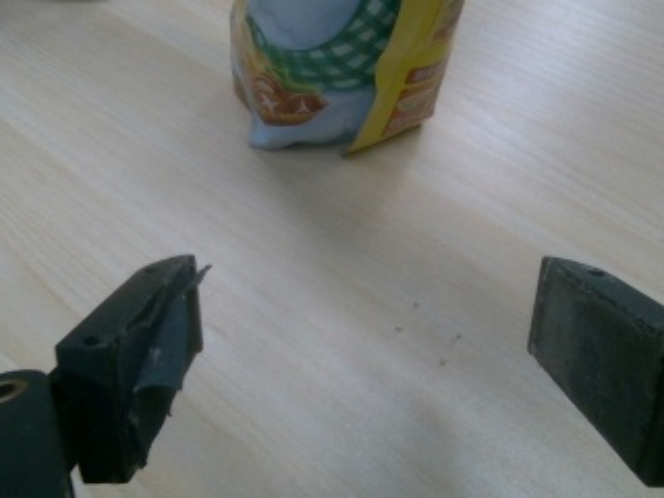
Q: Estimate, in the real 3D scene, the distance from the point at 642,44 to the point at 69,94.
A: 11.0 inches
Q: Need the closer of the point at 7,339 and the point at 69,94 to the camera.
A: the point at 7,339
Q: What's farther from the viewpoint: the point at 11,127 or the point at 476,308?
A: the point at 11,127
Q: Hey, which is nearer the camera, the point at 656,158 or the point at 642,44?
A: the point at 656,158
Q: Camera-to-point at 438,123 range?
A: 7.6 inches
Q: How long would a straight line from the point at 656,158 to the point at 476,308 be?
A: 4.4 inches
